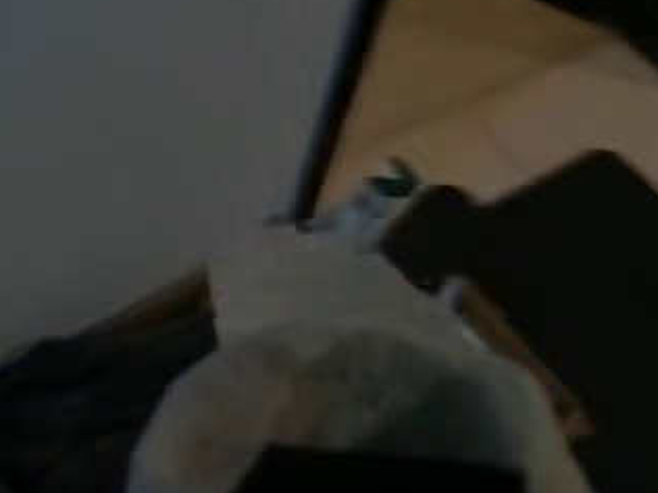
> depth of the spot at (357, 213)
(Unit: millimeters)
It's roughly 713 mm from the lens.
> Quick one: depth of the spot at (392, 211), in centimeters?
It's about 73.1 cm away.
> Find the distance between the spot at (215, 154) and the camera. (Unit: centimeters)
The camera is 59.3 cm from the spot at (215, 154).
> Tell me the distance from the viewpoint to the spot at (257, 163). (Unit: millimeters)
The spot at (257, 163) sits about 638 mm away.
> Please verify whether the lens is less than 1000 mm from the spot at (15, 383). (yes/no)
yes
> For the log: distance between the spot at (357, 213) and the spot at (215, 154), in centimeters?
Around 16.2 cm.
